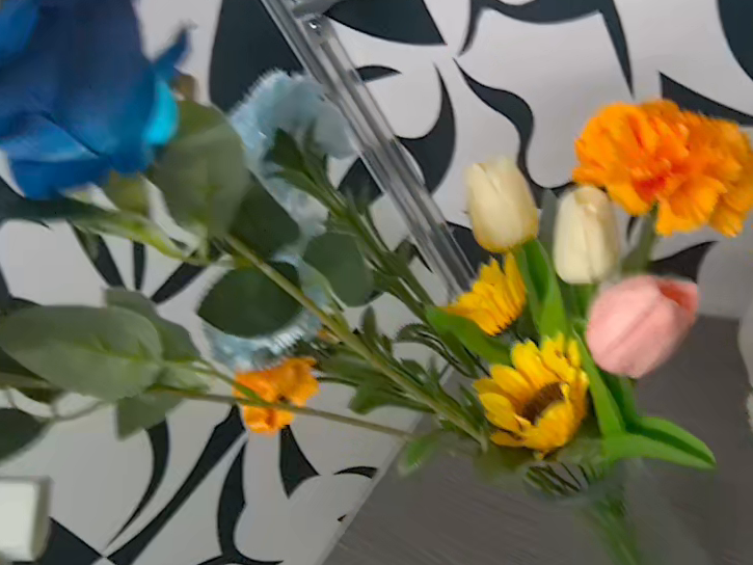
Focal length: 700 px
To focus on the yellow sunflower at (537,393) instead of the dark-blue bloom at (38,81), should a photographer set the lens nearer or farther?
Farther
Which way, right or left, should the robot turn its wrist to bring the dark-blue bloom to the middle of the picture?
Left
Suppose the dark-blue bloom gets towed away from the yellow sunflower. Which side of the dark-blue bloom is at the front, right or left?
Left
First claim: the dark-blue bloom is nearer the camera than the yellow sunflower. Second claim: the yellow sunflower is nearer the camera than the dark-blue bloom. Which is true, the first claim or the second claim?
The first claim
If y grows downward from the top of the photo, does the yellow sunflower have a smaller y than the dark-blue bloom?
No
